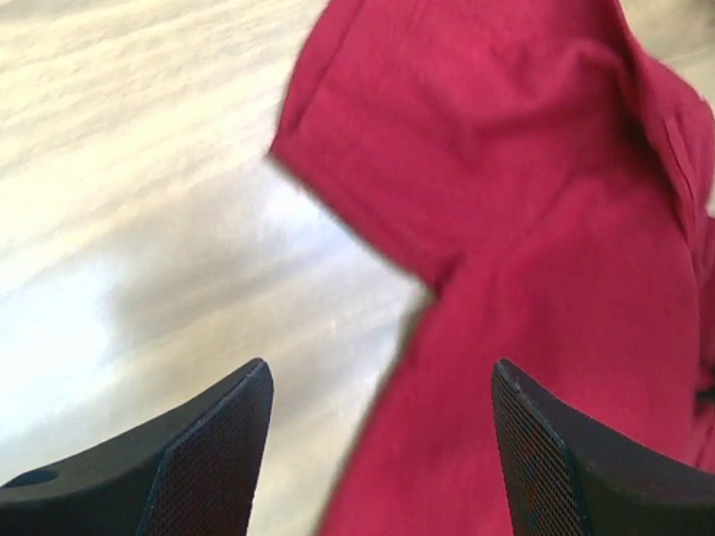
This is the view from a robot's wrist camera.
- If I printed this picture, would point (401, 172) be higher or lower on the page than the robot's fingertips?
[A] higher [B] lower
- A
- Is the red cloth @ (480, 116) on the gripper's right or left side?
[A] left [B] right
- B
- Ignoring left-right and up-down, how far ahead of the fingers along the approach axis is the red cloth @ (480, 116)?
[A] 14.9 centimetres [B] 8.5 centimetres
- A
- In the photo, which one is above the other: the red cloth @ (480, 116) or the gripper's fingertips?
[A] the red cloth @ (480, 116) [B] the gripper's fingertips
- A
